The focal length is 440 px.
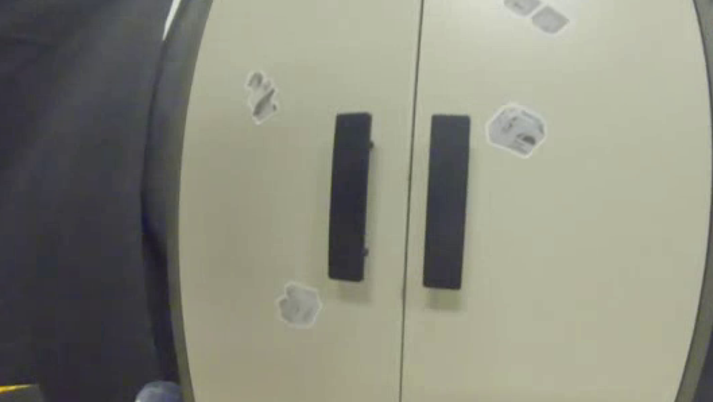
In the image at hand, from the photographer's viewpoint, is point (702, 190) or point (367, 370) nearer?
point (702, 190)

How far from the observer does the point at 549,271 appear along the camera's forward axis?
0.907 ft

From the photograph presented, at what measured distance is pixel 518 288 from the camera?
0.931ft

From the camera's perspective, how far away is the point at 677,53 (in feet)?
0.81

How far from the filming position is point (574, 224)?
27.2cm

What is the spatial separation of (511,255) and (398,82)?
171 millimetres

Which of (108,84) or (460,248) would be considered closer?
(460,248)

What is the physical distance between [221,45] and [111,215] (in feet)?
2.25

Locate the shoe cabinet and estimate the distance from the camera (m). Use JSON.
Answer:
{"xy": [438, 200], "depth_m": 0.280}

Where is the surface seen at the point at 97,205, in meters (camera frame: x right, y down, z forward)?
(-0.604, -0.020, 0.878)

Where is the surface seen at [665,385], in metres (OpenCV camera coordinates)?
(0.231, 0.150, 0.236)

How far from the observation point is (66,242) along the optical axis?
818mm

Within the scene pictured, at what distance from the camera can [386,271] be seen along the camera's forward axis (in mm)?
321

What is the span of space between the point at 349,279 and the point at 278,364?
0.411ft

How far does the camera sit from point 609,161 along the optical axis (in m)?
0.27

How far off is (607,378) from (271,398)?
0.30 meters

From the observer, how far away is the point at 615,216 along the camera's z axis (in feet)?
0.86
